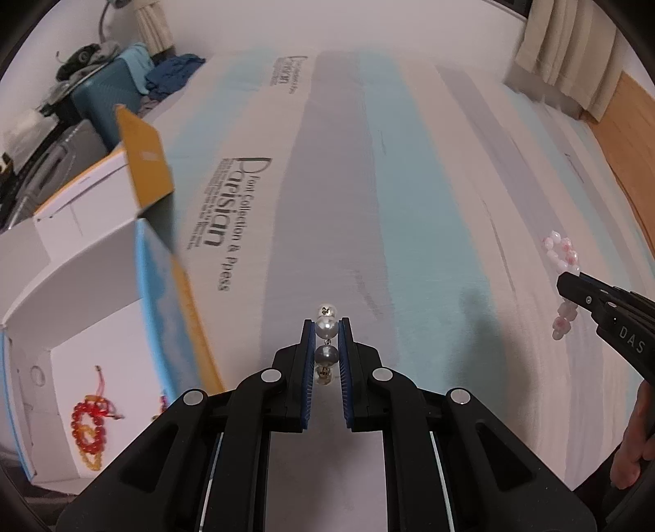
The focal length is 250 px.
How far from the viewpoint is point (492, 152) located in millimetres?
460

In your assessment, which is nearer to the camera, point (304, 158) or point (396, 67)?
point (304, 158)

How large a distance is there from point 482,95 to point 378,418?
1011 millimetres

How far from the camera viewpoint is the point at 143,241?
0.18 m

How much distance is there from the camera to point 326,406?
226 millimetres

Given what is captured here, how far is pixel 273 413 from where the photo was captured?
0.06 m

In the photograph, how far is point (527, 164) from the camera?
0.45 meters

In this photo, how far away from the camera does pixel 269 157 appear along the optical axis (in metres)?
0.41

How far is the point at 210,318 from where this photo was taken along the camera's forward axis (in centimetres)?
26.7

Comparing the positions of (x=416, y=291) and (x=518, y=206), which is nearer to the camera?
(x=416, y=291)

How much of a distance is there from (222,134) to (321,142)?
0.738 feet

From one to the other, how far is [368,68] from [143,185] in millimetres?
780

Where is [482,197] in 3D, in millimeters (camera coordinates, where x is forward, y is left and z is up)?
(380, -284, 130)

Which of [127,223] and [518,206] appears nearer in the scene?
[127,223]

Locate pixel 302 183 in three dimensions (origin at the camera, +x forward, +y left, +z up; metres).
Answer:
(0.377, 0.036, 0.134)

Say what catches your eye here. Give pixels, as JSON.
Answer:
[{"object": "box", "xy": [82, 311]}]

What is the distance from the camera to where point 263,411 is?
6.2 cm

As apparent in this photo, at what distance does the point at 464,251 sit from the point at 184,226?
1.355ft
